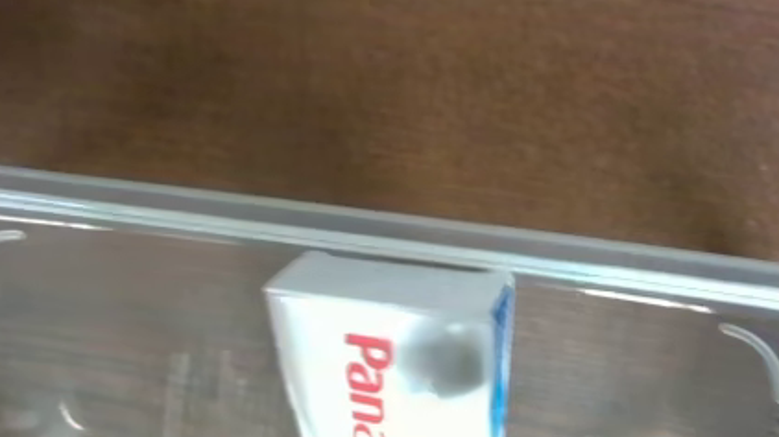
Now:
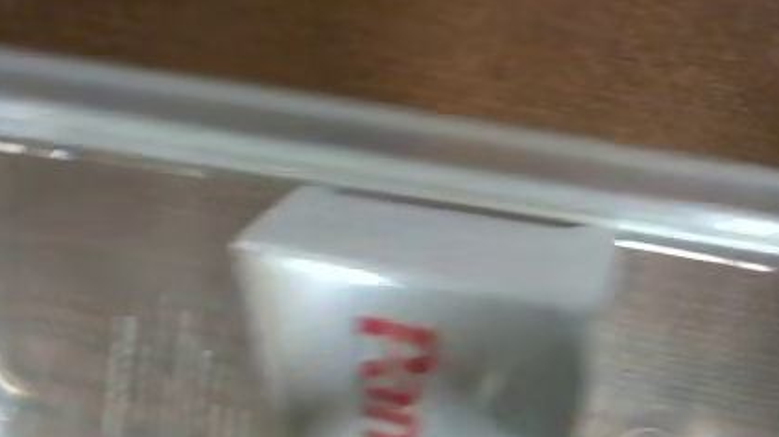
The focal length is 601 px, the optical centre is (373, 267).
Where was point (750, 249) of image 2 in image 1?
[664, 291]
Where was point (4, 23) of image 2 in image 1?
[97, 139]
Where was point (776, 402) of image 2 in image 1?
[697, 414]
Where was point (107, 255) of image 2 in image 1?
[168, 307]
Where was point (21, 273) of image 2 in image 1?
[103, 323]
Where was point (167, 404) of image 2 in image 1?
[212, 423]
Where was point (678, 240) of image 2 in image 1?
[606, 285]
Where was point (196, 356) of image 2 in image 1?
[235, 385]
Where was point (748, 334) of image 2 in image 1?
[669, 359]
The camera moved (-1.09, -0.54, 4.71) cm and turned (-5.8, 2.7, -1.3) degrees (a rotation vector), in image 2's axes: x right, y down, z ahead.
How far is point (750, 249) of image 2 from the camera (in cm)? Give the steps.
Match in image 1: (664, 291)
Lens distortion: small
Corrected for the turn = (664, 291) rotated by (5.8, -2.7, 1.3) degrees = (630, 236)
Parallax in x = 630 − 750 = -120 px
Pixels from centre = 630 − 373 = 257 px
Depth = (focal length × move right − pixels from centre × move ahead) ÷ parallax = (601 × (-1.09) − 257 × 4.71) ÷ (-120) = (-655.09 − 1210.47) ÷ (-120) = -1865.56 ÷ (-120) = 15.5 cm
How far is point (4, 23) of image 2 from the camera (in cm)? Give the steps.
Match in image 1: (97, 139)
Lens distortion: small
Corrected for the turn = (97, 139) rotated by (5.8, -2.7, 1.3) degrees = (57, 63)
Parallax in x = 57 − 4 = 53 px
Pixels from centre = 57 − 373 = -316 px
Depth = (focal length × move right − pixels from centre × move ahead) ÷ parallax = (601 × (-1.09) − (-316) × 4.71) ÷ 53 = (-655.09 − (-1488.36)) ÷ 53 = 833.27 ÷ 53 = 15.7 cm
